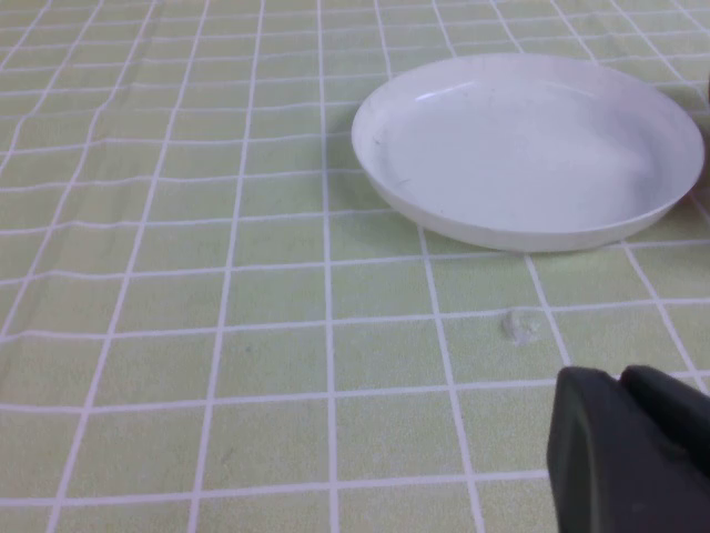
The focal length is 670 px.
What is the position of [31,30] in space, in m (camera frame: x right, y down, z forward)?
(-0.259, -0.204, 0.549)

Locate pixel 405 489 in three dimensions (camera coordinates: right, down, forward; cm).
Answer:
(1.9, 7.3, 23.8)

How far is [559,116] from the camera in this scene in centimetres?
41.3

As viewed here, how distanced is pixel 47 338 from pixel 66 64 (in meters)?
0.284

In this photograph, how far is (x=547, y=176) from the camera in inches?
14.59

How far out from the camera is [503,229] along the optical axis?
311 millimetres

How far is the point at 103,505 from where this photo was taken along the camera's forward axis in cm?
23.8

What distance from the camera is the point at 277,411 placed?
10.43 inches

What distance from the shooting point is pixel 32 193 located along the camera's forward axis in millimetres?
379

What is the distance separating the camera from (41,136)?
42.6 centimetres

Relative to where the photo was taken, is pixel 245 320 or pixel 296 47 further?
pixel 296 47

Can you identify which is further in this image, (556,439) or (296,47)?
(296,47)

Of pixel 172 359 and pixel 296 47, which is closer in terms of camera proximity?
pixel 172 359

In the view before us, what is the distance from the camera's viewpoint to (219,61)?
0.496m

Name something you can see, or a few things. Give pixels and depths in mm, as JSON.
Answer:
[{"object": "white plate", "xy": [531, 149], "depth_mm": 391}]

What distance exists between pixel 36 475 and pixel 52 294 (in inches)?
3.89

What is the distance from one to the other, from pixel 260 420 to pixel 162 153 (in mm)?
210

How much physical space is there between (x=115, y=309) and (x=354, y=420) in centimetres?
12.6
